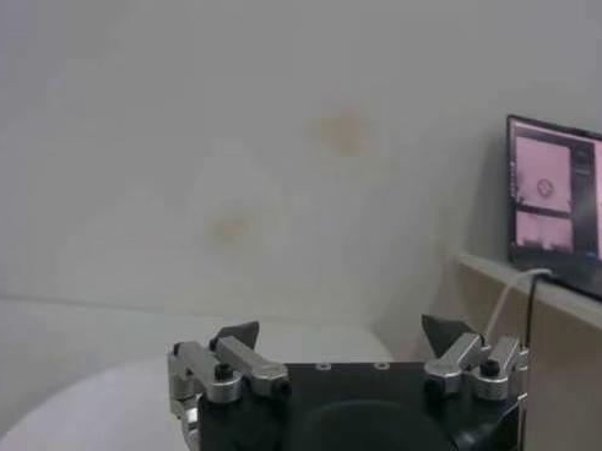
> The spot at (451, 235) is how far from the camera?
Approximately 75.2 centimetres
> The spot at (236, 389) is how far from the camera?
Approximately 14.4 centimetres
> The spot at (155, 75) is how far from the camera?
Approximately 62.2 centimetres
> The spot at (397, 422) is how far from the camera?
Approximately 12.6 centimetres
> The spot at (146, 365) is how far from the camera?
Approximately 42.9 centimetres
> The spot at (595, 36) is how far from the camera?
Approximately 77.9 centimetres
